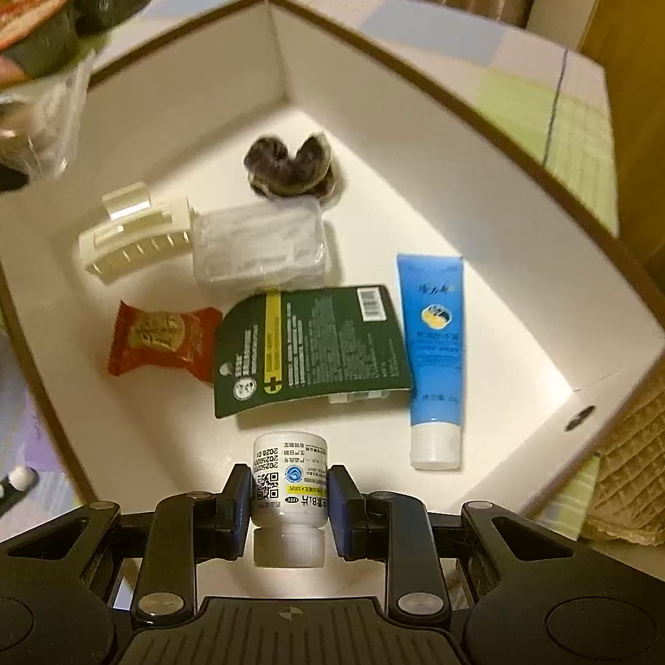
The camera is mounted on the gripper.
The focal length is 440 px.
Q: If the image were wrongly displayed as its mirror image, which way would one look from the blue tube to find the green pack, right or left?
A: right
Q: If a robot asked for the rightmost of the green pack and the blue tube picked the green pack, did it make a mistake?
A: yes
